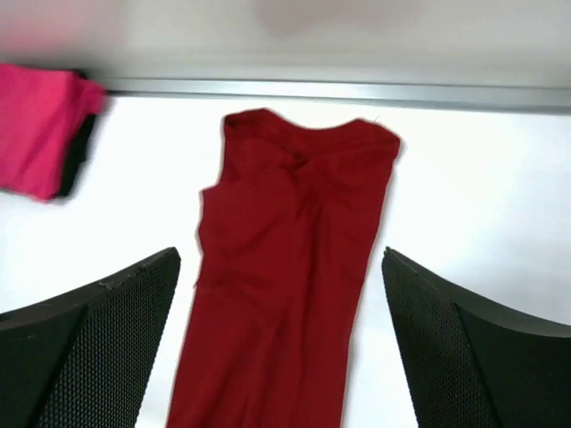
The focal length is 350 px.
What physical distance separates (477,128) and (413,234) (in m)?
0.144

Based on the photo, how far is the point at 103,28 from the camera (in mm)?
437

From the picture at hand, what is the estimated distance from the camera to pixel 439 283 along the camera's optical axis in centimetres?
10.4

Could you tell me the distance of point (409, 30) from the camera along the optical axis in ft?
1.134

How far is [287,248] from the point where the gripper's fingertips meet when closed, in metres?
0.273

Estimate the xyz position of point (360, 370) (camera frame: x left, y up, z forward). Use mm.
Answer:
(-75, -177, 386)

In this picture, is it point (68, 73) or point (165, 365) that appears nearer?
point (165, 365)

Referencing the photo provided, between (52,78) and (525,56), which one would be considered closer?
(525,56)

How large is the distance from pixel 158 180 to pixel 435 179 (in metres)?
0.376

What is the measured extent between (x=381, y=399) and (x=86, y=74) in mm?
656

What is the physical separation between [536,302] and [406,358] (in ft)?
1.050

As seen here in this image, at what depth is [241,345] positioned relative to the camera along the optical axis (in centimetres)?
42.0

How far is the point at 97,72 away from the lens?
572mm

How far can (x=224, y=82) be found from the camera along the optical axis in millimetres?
511

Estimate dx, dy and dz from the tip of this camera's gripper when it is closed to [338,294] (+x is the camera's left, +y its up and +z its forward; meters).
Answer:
(-0.057, -0.075, 0.248)

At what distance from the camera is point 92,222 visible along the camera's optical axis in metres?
0.527

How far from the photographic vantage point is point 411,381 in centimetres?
11.3

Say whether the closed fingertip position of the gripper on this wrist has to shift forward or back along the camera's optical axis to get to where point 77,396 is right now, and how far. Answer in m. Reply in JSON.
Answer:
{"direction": "back", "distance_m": 0.069}

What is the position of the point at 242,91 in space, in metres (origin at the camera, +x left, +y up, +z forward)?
(0.073, 0.172, 0.499)

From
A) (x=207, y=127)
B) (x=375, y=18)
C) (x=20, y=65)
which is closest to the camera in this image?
(x=375, y=18)

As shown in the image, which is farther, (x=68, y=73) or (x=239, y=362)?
(x=68, y=73)

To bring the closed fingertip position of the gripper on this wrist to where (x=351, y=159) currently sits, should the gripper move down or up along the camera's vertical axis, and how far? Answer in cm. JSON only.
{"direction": "up", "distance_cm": 8.1}

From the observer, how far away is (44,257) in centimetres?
54.0

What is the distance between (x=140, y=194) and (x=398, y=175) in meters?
0.362

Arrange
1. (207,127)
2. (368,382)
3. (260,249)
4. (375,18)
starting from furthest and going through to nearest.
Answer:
(207,127) > (260,249) > (368,382) > (375,18)

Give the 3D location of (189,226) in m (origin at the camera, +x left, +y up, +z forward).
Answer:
(0.142, -0.021, 0.479)

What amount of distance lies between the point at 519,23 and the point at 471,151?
13.4 cm
